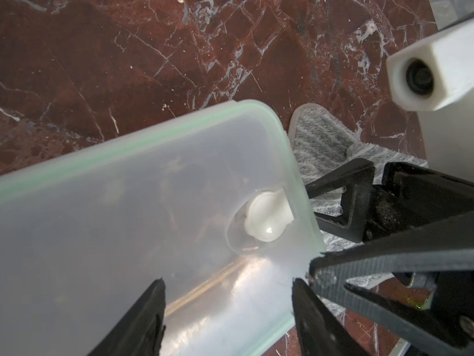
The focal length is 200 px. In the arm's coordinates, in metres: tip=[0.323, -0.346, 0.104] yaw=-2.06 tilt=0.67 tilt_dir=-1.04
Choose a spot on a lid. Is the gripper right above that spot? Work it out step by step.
Lid: at (65, 234)
Going straight down, the gripper lands at: (190, 245)
Error right in the image: about -0.093 m
Error up in the image: about 0.016 m
Image right, in the arm's axes = (cos(yaw), sin(yaw)) = (cos(-2.06), sin(-2.06)) = (-0.470, -0.883)
Image up, in the arm's axes = (-sin(yaw), cos(yaw)) = (0.883, -0.470)
Move = error right * image right + error up * image up = -0.093 * (-0.470, -0.883) + 0.016 * (0.883, -0.470) = (0.058, 0.075) m
New position = tip + move = (0.323, -0.346) + (0.058, 0.075) = (0.381, -0.271) m
Distance to move = sqrt(0.058^2 + 0.075^2) = 0.095 m
Lined up (within 0.02 m)? 0.095 >= 0.02, so no
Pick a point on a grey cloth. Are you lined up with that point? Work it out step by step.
Grey cloth: at (326, 145)
Going straight down, the gripper lands at: (190, 245)
Error right in the image: about 0.153 m
Error up in the image: about 0.096 m
Image right, in the arm's axes = (cos(yaw), sin(yaw)) = (cos(-2.06), sin(-2.06)) = (-0.470, -0.883)
Image up, in the arm's axes = (-sin(yaw), cos(yaw)) = (0.883, -0.470)
Move = error right * image right + error up * image up = 0.153 * (-0.470, -0.883) + 0.096 * (0.883, -0.470) = (0.013, -0.180) m
New position = tip + move = (0.323, -0.346) + (0.013, -0.180) = (0.336, -0.526) m
Distance to move = sqrt(0.013^2 + (-0.180)^2) = 0.180 m
Lined up (within 0.02 m)? 0.180 >= 0.02, so no
